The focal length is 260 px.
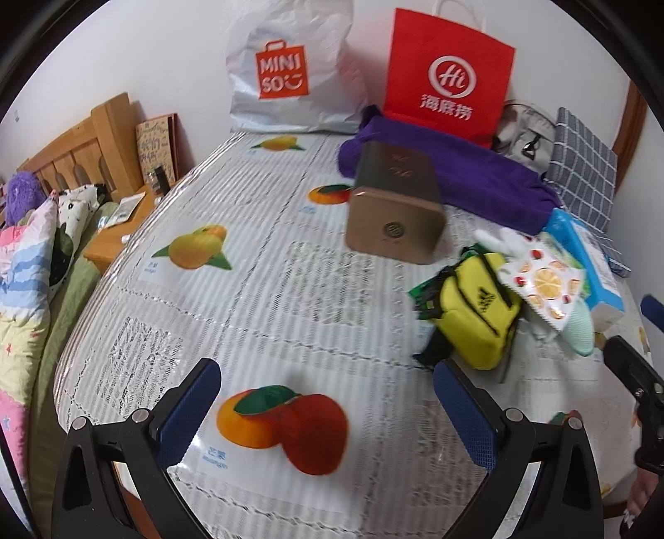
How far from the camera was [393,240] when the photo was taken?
0.689 feet

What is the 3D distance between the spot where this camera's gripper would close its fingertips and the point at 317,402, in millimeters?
44

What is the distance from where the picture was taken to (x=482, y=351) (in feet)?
0.48

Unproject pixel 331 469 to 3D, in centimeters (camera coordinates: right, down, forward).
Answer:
(0.2, 11.0, 12.7)

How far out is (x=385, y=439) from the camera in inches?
5.44

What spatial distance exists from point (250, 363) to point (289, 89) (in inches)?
15.11

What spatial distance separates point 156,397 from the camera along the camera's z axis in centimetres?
13.8

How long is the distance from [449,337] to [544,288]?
0.10 m

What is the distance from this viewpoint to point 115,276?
0.644 feet

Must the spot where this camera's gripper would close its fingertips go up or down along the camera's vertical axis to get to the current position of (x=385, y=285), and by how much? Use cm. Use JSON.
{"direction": "up", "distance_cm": 3.7}

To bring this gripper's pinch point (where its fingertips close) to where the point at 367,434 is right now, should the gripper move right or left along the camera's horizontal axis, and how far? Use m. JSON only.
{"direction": "right", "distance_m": 0.025}

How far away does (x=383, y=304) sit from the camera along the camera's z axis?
0.646ft

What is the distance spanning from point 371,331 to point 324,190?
0.602ft

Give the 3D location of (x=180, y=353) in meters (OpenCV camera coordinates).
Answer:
(-0.108, 0.048, 0.161)

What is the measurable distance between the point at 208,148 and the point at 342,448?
0.77 m

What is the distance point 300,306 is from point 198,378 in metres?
0.11

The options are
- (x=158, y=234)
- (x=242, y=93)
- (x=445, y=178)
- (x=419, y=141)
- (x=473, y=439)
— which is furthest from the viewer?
(x=419, y=141)

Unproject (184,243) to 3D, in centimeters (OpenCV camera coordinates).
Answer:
(-14.4, -4.5, 22.5)

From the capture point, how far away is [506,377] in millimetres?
161

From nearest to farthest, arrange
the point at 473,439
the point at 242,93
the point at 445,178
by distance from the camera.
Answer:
the point at 473,439
the point at 445,178
the point at 242,93

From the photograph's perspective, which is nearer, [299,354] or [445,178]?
[299,354]

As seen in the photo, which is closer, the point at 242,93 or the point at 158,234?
the point at 158,234

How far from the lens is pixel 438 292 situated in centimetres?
16.2

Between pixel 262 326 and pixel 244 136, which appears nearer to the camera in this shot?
pixel 262 326

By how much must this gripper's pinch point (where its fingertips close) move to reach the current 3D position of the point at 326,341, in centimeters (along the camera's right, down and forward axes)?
(-0.1, 0.2, 4.6)

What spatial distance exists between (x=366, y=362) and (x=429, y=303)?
2.35 inches

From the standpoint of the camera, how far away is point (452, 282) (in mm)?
163
